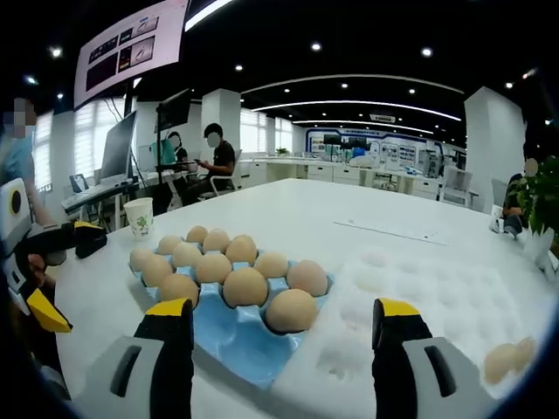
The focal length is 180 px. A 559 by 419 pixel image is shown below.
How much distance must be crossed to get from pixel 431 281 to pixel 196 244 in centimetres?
32.0

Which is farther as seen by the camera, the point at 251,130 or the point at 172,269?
the point at 251,130

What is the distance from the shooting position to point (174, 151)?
1408 millimetres

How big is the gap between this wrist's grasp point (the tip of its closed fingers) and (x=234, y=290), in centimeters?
5.9

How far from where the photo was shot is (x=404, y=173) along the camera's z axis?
2.40m

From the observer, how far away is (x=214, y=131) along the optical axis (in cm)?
196.4

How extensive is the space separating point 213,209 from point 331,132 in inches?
247.17

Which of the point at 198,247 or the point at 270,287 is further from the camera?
the point at 198,247

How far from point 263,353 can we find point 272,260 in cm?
9.8

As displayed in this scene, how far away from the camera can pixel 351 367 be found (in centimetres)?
8.9

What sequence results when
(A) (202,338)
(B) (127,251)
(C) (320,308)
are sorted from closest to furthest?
1. (A) (202,338)
2. (C) (320,308)
3. (B) (127,251)

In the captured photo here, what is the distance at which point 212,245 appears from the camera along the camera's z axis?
230 millimetres

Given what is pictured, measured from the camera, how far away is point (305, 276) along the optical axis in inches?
6.59

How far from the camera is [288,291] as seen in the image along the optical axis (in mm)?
146

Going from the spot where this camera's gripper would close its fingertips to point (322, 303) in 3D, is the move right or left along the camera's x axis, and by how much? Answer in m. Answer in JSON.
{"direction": "right", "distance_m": 0.025}

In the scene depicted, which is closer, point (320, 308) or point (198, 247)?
point (320, 308)

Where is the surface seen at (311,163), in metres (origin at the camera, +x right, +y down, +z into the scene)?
(0.446, -0.823, 2.764)

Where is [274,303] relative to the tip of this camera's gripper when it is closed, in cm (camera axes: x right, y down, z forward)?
(-1.8, 1.6, 1.2)

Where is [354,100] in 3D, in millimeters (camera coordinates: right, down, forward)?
(1976, -3206, 4090)

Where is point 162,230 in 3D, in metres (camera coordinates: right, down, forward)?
(-0.283, 0.034, 0.370)

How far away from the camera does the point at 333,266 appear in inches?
10.33

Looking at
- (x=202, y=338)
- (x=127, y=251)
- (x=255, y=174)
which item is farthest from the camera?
(x=255, y=174)

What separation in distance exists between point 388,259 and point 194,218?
0.45 metres

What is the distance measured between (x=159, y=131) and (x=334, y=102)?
4.79 metres

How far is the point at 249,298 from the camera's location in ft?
0.47

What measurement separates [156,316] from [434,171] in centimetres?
354.3

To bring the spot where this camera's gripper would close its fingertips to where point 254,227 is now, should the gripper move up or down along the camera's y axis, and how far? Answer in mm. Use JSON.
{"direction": "up", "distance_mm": 31}
